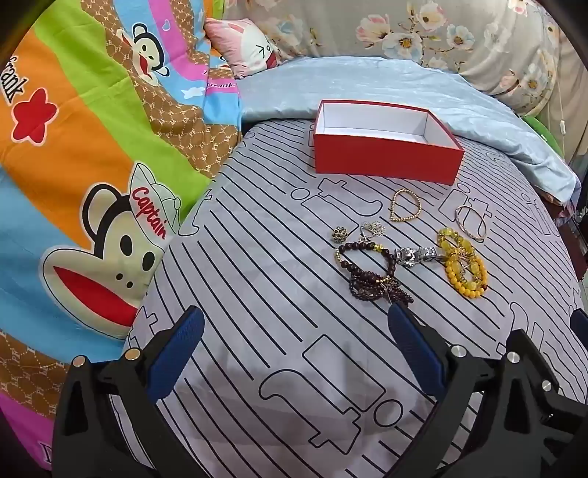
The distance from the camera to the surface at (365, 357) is 167mm.
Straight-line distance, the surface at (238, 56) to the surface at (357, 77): 494mm.
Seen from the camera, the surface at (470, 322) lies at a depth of 165mm.
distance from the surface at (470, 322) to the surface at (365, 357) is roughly 118mm
